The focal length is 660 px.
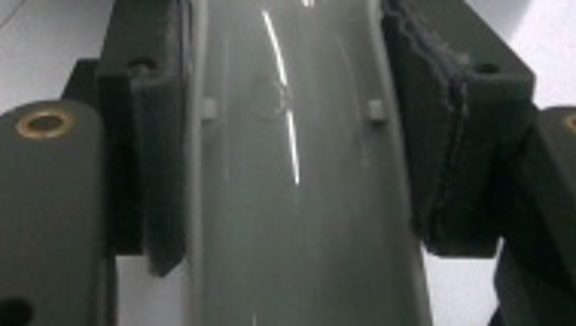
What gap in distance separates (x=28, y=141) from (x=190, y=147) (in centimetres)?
2.2

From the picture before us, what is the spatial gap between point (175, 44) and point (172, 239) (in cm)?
2.6

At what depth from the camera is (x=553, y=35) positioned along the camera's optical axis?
0.480 feet

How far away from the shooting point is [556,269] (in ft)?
0.242

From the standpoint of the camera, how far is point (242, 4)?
0.098 metres

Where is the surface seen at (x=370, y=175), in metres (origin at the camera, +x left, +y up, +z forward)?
(-0.011, -0.001, 0.089)

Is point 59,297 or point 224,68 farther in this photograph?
point 224,68

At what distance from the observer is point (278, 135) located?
3.56 inches

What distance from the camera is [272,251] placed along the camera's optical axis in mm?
85

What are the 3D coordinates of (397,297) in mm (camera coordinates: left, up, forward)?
(-13, -16, 84)

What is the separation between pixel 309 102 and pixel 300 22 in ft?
0.044

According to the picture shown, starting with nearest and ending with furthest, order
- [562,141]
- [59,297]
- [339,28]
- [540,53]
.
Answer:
[59,297] → [562,141] → [339,28] → [540,53]

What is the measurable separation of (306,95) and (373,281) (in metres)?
0.027

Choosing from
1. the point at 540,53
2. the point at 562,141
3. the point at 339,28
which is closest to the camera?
the point at 562,141

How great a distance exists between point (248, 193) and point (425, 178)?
0.89 inches

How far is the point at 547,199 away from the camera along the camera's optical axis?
7.4 centimetres

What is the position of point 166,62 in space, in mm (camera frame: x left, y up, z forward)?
(15, 13, 81)

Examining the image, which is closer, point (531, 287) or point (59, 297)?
point (59, 297)

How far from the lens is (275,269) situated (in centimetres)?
8.4

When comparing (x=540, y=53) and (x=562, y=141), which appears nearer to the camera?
(x=562, y=141)

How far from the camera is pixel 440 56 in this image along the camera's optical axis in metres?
0.084

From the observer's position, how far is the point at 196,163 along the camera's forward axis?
0.086 m
